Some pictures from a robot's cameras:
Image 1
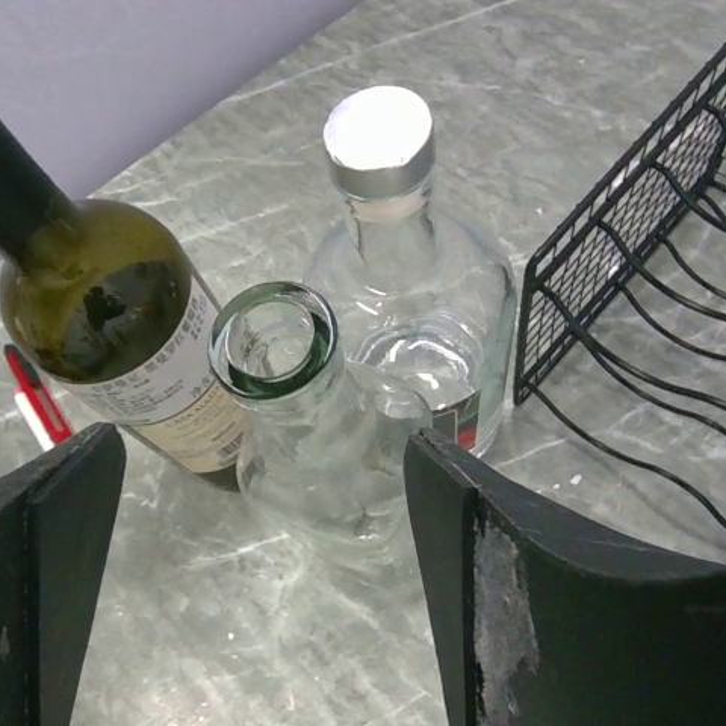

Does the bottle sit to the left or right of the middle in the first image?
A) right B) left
B
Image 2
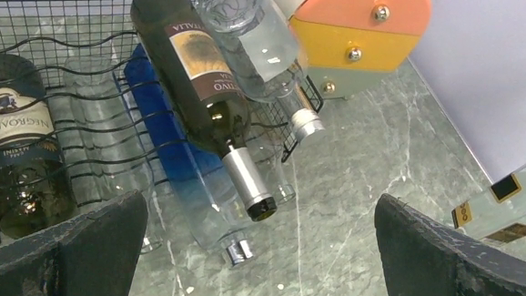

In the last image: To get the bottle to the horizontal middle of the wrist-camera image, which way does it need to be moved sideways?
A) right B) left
A
